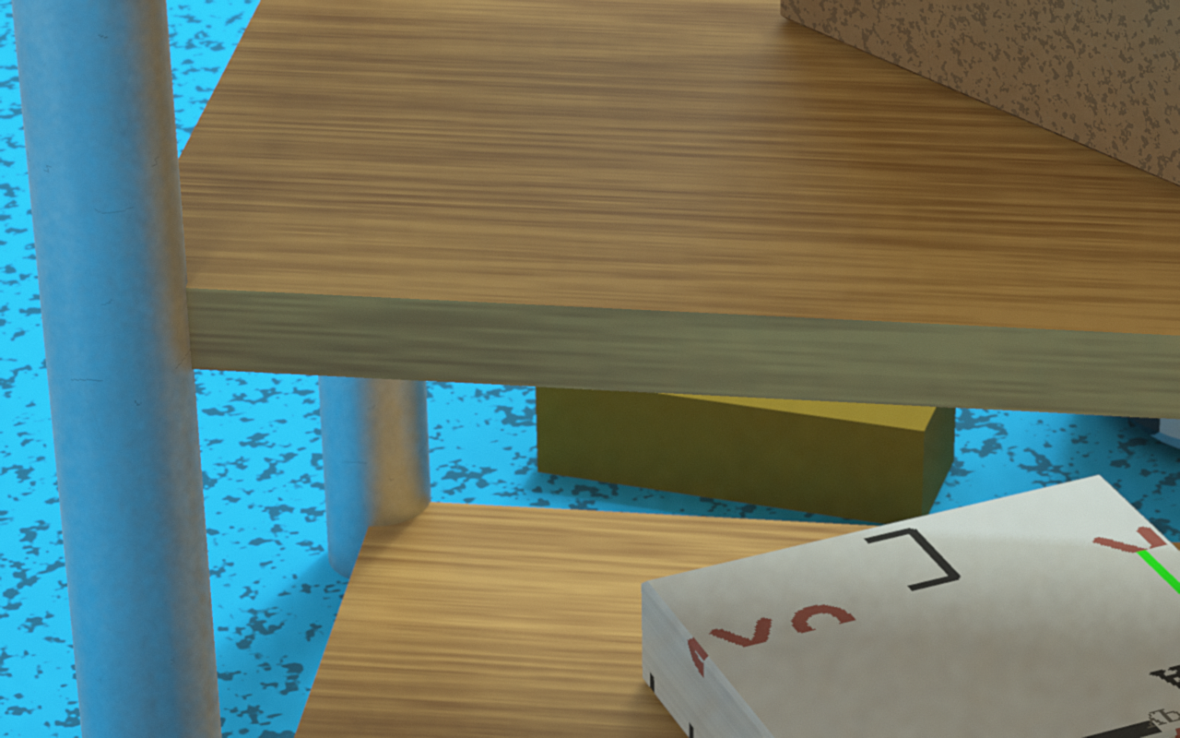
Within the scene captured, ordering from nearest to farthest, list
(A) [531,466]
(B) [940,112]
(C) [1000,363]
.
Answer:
(C) [1000,363] → (B) [940,112] → (A) [531,466]

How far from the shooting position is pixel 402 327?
20.22 inches

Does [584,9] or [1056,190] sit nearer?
[1056,190]

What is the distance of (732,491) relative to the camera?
741 millimetres

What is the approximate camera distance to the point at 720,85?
56.8 cm

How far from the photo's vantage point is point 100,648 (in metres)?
0.534

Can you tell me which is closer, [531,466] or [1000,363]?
[1000,363]

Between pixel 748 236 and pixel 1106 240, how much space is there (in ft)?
0.158

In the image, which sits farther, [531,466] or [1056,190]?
[531,466]

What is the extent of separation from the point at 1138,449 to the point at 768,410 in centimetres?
7.8

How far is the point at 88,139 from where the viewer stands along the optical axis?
49.5 centimetres

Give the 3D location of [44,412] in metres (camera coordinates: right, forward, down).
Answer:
(-0.109, 0.777, 0.009)

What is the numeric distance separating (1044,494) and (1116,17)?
0.161 m

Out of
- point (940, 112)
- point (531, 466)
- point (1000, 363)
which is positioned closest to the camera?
point (1000, 363)

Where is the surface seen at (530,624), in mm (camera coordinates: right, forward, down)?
(-10, 682, 45)

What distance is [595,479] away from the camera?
749 mm

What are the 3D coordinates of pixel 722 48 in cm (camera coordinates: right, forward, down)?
(2.0, 57.9, -4.8)

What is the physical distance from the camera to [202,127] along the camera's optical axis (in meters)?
0.558

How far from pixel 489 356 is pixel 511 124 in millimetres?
55

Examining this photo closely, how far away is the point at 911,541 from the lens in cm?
66.5

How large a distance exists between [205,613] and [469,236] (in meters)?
0.064

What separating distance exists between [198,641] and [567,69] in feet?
0.337

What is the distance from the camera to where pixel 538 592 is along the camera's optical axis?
69.2cm
